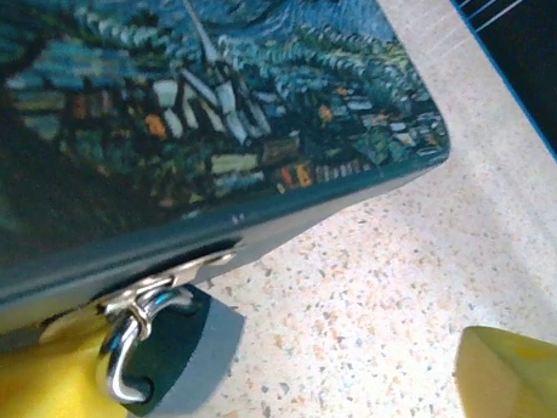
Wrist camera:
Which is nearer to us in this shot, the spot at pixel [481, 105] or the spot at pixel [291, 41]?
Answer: spot at pixel [291, 41]
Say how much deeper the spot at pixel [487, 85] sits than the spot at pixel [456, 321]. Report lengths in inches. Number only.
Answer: 8.8
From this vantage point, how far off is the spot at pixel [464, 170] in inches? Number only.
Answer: 12.4
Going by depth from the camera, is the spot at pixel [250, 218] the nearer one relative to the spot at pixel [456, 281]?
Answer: yes
